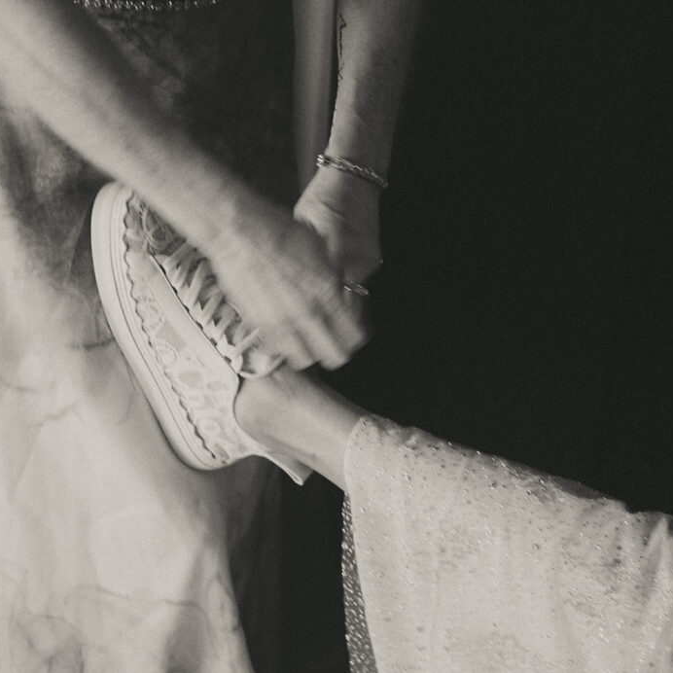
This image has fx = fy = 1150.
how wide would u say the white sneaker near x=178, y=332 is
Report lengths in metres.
0.087 metres
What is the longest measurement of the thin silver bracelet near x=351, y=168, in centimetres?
5.8 centimetres
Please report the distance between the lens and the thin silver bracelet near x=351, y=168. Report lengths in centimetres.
88.9 centimetres
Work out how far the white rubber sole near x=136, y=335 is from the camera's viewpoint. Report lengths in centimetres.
88.1 centimetres
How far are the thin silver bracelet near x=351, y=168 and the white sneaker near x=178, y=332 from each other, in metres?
0.188 metres
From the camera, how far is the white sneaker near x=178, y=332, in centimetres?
85.1 centimetres
